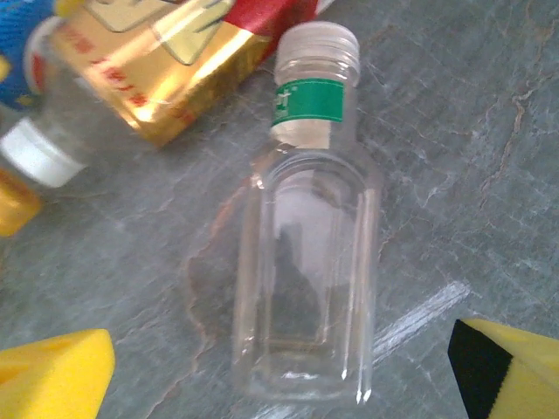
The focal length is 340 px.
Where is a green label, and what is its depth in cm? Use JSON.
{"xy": [307, 98], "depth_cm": 14.9}
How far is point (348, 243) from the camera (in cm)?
16.6
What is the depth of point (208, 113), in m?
0.194
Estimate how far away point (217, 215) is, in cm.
18.8
